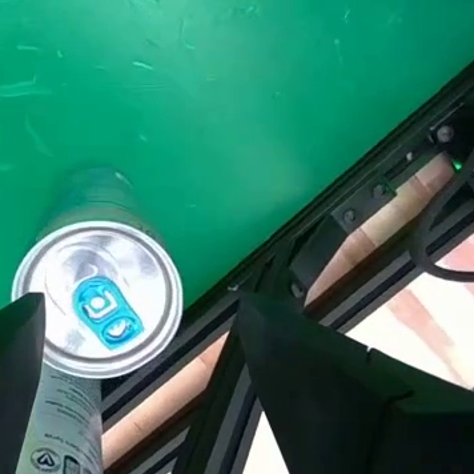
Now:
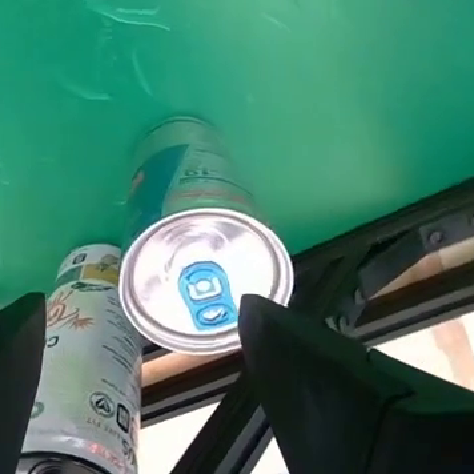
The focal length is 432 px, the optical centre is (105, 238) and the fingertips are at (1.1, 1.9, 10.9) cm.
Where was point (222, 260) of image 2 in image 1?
[109, 272]
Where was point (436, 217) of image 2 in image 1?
[342, 199]
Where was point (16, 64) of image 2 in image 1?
out of view
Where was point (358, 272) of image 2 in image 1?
[289, 267]
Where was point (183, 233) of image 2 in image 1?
[67, 254]
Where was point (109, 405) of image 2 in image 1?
[54, 459]
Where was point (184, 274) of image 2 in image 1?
[76, 295]
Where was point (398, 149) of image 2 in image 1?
[289, 149]
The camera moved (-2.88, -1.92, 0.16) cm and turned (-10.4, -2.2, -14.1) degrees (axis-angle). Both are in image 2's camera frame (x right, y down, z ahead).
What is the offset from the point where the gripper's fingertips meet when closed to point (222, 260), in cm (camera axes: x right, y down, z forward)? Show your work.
Same point in image 1: (109, 272)
Lens distortion: small
Corrected for the turn = (109, 272) rotated by (10.4, 2.2, 14.1) degrees = (127, 196)
Shift in x = 127 - 222 = -95 px
Pixels from centre = 127 - 105 = 22 px
Depth = (focal length × move right - pixels from centre × move ahead) / shift = (432 × (-2.88) - 22 × 0.16) / (-95) = (-1244.16 - 3.52) / (-95) = -1247.68 / (-95) = 13.1 cm
Right of the camera = (x - centre x) × depth / focal length = (222 - 105) × 13.1 / 432 = 3.5 cm
Down from the camera = (y - centre y) × depth / focal length = (260 - 238) × 13.1 / 432 = 0.7 cm
Offset = (right, down, depth) - fingertips = (3.5, 0.7, 13.1) - (1.1, 1.9, 10.9) = (2.4, -1.2, 2.2) cm
Is that point where the fingertips would close? no
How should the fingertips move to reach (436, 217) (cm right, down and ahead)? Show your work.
Same point in image 1: (342, 199)
Lens distortion: small
Corrected for the turn = (342, 199) rotated by (10.4, 2.2, 14.1) degrees = (382, 181)
Shift in x = 382 - 436 = -54 px
Pixels from centre = 382 - 105 = 277 px
Depth = (focal length × move right - pixels from centre × move ahead) / shift = (432 × (-2.88) - 277 × 0.16) / (-54) = (-1244.16 - 44.32) / (-54) = -1288.48 / (-54) = 23.9 cm
Right of the camera ≈ 18.6 cm
Down from the camera ≈ -1.2 cm
Offset = (right, down, depth) - fingertips = (18.6, -1.2, 23.9) - (1.1, 1.9, 10.9) = (17.5, -3.1, 13.0) cm
Is that point where the fingertips would close? no
